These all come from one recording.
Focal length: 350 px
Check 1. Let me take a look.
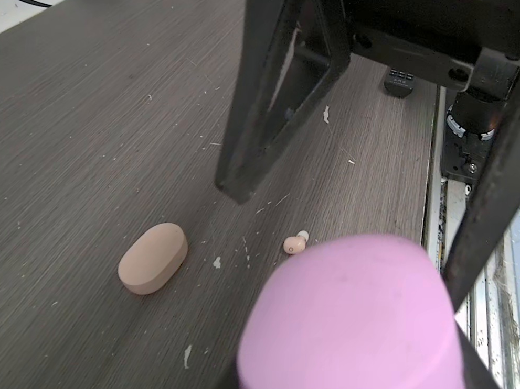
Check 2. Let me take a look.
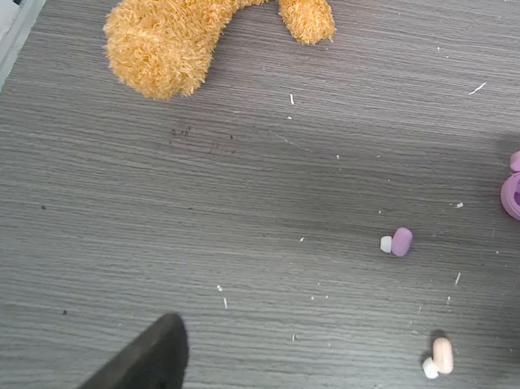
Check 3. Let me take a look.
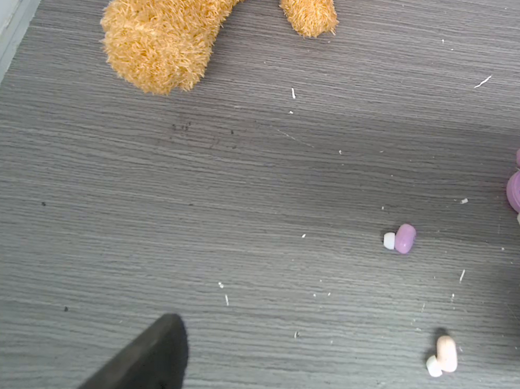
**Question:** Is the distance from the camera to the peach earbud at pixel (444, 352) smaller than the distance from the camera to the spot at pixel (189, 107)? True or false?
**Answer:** True

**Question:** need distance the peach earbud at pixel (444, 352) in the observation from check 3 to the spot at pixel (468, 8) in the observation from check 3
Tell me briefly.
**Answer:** Estimated: 314 millimetres.

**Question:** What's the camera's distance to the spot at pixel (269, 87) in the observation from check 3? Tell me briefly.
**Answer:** 326 millimetres.

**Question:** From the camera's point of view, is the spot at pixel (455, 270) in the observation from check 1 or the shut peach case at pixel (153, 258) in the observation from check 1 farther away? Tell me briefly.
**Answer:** The shut peach case at pixel (153, 258) in the observation from check 1.

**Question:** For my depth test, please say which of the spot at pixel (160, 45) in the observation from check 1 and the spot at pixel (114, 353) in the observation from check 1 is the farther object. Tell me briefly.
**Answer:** The spot at pixel (160, 45) in the observation from check 1 is farther.

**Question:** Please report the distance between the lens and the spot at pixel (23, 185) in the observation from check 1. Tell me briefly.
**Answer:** Maybe 464 millimetres.

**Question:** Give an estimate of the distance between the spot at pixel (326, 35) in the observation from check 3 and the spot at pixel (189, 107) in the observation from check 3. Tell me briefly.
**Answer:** My estimate is 145 millimetres.

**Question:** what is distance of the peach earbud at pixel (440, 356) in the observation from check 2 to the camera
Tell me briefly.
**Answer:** That's 254 millimetres.

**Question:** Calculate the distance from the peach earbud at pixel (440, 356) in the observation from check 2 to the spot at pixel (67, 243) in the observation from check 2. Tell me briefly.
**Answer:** I'd say 294 millimetres.

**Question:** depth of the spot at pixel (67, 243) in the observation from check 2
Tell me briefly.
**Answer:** Roughly 326 millimetres.

